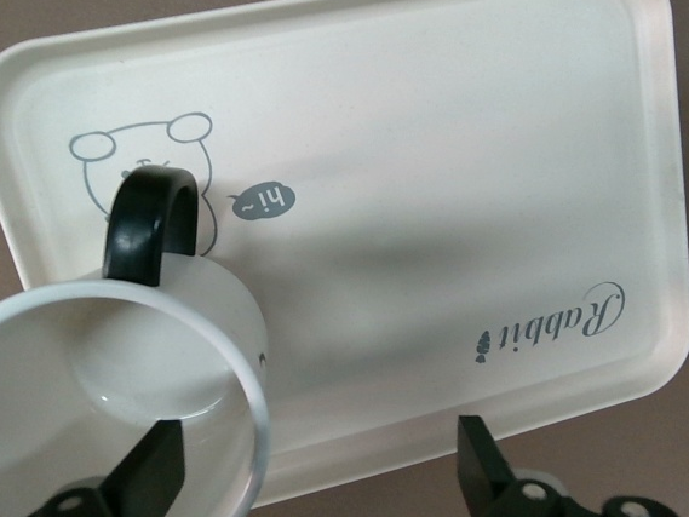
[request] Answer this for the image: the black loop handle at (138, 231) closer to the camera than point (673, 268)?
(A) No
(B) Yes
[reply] (B)
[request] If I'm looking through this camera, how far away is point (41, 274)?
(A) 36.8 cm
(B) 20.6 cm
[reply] (B)
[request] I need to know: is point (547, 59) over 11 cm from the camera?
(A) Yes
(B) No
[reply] (A)
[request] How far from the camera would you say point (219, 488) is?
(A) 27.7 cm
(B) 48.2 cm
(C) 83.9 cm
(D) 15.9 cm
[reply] (D)
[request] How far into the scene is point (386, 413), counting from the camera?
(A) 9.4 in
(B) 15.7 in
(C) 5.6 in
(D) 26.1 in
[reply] (A)
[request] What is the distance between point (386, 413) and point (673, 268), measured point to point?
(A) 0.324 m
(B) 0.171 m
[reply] (B)
